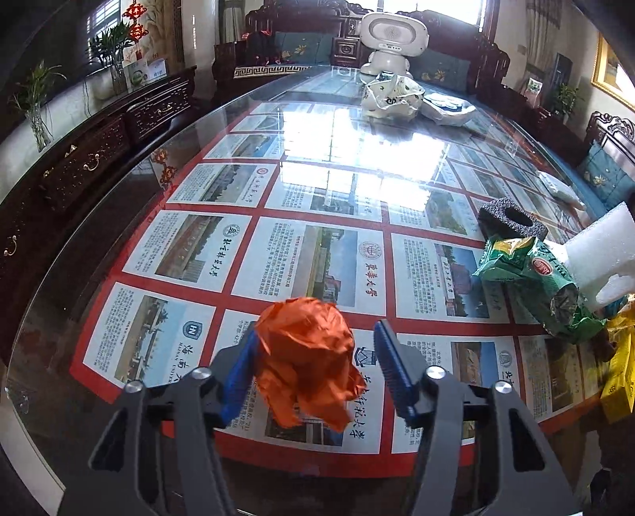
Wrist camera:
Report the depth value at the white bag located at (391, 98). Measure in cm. Roughly 33 centimeters.
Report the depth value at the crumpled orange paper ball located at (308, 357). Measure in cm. Roughly 8 centimeters.
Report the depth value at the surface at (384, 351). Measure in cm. Roughly 10 centimeters.
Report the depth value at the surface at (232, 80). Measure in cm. Roughly 128 centimeters.
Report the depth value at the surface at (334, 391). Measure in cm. Roughly 8 centimeters.
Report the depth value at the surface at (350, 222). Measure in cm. Roughly 19 centimeters.
